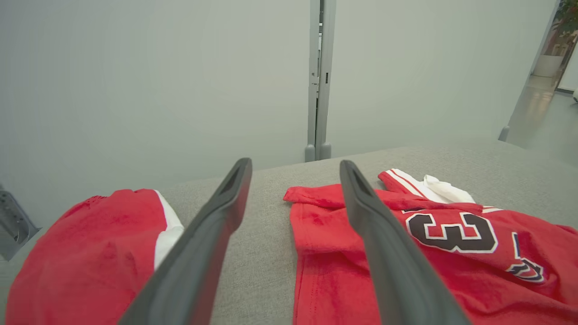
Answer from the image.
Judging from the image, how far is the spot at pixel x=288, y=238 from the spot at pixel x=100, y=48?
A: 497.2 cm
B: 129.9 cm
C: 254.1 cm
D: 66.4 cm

D: 66.4 cm

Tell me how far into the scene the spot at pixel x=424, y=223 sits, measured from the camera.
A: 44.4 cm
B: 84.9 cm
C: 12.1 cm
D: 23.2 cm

D: 23.2 cm

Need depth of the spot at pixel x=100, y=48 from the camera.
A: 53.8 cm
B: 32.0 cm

A: 53.8 cm

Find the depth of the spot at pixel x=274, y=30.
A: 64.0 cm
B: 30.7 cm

A: 64.0 cm

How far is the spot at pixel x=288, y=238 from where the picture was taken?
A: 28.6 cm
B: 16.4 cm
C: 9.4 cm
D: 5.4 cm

A: 28.6 cm

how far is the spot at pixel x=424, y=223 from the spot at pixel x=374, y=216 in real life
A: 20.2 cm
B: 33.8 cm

A: 20.2 cm

